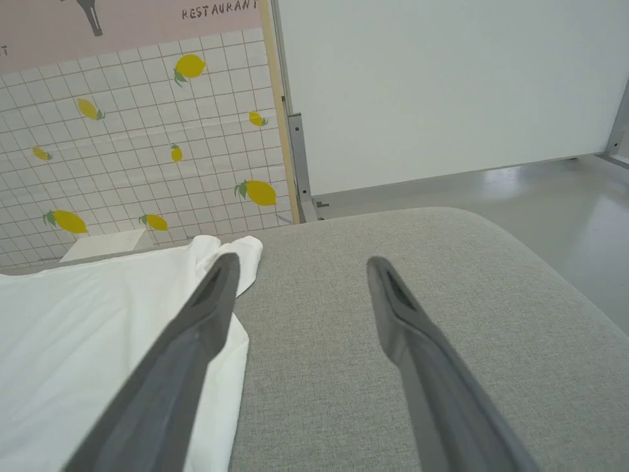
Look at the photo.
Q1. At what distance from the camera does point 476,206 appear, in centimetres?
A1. ~115.0 cm

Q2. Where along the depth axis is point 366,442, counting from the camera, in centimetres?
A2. ~22.5 cm

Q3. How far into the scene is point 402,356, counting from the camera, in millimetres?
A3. ~80 mm

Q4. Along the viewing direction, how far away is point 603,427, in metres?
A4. ~0.225 m

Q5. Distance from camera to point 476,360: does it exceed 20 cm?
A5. Yes

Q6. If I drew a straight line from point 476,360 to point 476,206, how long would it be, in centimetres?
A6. ~99.5 cm

